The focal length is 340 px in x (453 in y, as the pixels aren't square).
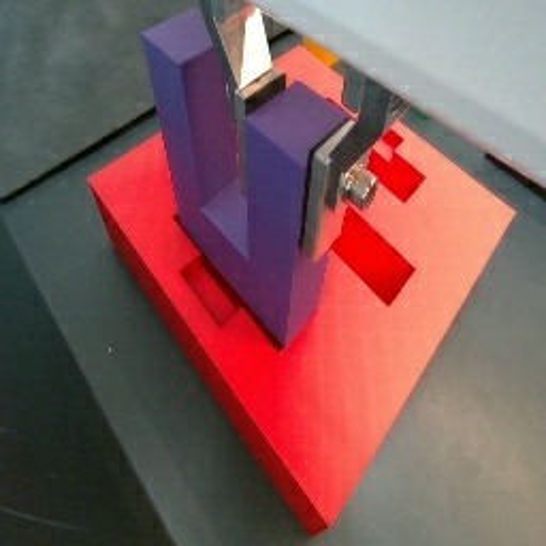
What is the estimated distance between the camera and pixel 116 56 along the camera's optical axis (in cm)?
33.0

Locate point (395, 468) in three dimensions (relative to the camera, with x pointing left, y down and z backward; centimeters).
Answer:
(-8.4, 9.4, -21.6)

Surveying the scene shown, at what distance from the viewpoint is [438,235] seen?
0.776 ft

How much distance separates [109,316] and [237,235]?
125 mm

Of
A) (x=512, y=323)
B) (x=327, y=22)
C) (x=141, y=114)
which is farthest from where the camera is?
(x=141, y=114)

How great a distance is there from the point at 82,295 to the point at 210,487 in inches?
5.82

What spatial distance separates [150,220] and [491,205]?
252 millimetres

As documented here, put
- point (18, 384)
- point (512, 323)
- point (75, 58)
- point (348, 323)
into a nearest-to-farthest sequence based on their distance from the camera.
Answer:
1. point (18, 384)
2. point (348, 323)
3. point (512, 323)
4. point (75, 58)

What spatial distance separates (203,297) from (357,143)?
0.519ft

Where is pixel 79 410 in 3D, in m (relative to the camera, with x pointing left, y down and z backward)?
(0.109, 0.059, -0.194)

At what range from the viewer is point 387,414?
7.00 inches

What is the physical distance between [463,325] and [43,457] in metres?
0.286

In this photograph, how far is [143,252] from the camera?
21.3cm

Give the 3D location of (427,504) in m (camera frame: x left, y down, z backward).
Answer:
(-0.101, 0.108, -0.208)

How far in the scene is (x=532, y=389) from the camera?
0.811 feet

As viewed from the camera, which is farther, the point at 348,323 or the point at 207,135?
the point at 348,323

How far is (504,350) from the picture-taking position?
0.853 ft

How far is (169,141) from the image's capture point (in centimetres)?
18.8

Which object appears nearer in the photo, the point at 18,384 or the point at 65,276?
the point at 18,384

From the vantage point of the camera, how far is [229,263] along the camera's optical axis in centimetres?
20.1

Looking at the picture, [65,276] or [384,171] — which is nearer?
[65,276]

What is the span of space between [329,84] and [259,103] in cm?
20.5

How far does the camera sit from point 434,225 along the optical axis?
0.241m
